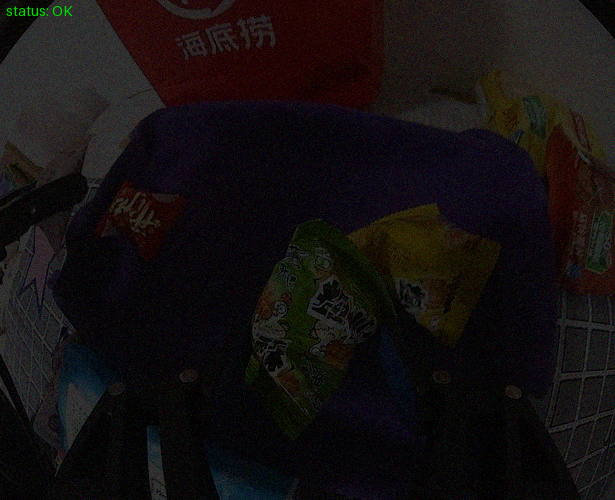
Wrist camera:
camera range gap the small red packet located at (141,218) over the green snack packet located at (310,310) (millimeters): 75
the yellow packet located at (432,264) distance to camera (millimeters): 93
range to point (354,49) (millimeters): 134
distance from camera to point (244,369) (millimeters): 92
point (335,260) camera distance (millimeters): 97
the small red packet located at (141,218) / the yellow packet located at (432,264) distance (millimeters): 192
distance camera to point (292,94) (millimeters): 183
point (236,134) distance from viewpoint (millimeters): 185
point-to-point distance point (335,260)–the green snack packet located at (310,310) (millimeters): 21
